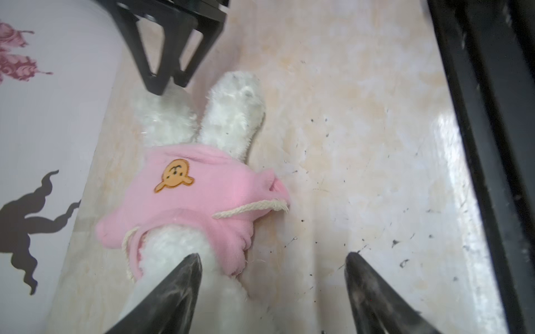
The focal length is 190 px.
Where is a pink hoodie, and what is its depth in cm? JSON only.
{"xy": [192, 182], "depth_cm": 17.4}
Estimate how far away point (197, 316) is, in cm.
13.2
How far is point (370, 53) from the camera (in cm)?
20.4
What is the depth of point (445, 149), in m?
0.155
